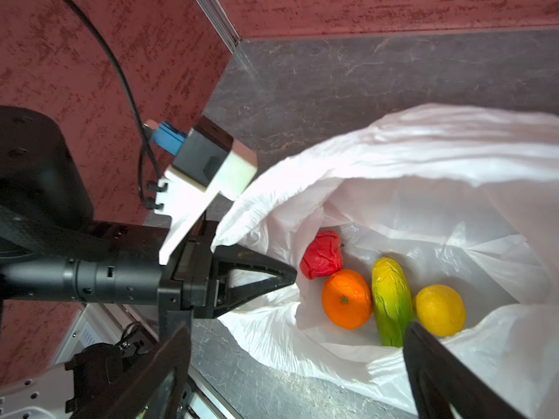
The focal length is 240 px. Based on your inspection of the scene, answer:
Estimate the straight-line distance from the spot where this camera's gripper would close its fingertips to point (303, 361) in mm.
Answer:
139

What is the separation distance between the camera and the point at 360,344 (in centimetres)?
29.8

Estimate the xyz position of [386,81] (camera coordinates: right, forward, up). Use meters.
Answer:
(0.212, 0.445, 0.235)

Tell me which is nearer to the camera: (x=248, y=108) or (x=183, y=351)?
(x=183, y=351)

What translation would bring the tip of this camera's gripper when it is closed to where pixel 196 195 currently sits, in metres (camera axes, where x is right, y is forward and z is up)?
(-0.060, 0.059, 0.058)

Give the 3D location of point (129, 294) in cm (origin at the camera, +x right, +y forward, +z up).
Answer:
(-10.5, 17.3, -5.6)

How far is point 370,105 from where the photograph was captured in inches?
17.51

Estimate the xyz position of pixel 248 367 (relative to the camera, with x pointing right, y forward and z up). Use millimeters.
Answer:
(-50, 397, -245)

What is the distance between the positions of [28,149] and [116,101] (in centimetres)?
54.3

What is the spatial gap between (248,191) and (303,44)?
1.929 feet

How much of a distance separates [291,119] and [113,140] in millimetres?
426

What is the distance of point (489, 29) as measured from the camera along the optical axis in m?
0.386

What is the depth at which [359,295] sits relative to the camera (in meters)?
0.300

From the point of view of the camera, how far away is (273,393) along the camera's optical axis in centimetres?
36.7

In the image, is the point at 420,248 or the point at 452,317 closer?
the point at 452,317

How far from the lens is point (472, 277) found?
296 mm

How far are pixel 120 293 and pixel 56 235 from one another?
0.055 meters

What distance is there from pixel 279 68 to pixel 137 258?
1.868 ft

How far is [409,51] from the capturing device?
44.4 centimetres

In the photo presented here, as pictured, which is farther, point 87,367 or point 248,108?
point 248,108

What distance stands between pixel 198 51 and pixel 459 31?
635mm

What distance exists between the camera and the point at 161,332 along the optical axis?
6.53 inches

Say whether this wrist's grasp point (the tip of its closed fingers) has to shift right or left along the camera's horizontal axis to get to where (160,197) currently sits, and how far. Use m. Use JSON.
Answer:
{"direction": "left", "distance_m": 0.086}

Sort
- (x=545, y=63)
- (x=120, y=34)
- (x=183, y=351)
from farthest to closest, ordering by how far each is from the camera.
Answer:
(x=120, y=34), (x=545, y=63), (x=183, y=351)

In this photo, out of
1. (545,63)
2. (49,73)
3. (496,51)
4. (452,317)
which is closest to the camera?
(452,317)

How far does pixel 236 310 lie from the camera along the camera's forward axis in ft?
0.674

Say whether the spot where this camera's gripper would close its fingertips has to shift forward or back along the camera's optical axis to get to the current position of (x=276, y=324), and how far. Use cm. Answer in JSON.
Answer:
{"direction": "forward", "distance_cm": 11.4}
